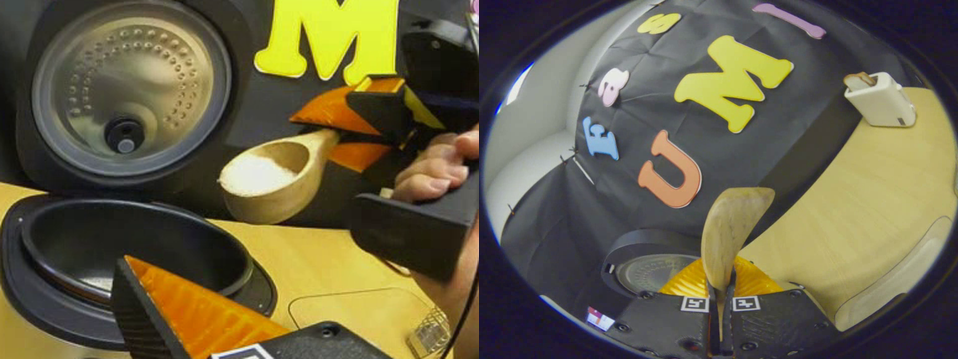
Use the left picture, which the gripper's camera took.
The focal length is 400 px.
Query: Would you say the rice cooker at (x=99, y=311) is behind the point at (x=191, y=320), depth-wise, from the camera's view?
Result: Yep
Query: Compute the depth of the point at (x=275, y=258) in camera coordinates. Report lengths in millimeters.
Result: 664 millimeters
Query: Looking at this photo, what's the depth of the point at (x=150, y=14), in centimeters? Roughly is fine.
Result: 28 centimeters
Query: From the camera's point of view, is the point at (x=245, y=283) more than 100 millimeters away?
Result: Yep
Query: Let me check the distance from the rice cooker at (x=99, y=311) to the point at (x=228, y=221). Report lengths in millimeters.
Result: 600 millimeters
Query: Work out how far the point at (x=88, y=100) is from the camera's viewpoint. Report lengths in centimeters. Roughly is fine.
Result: 31 centimeters
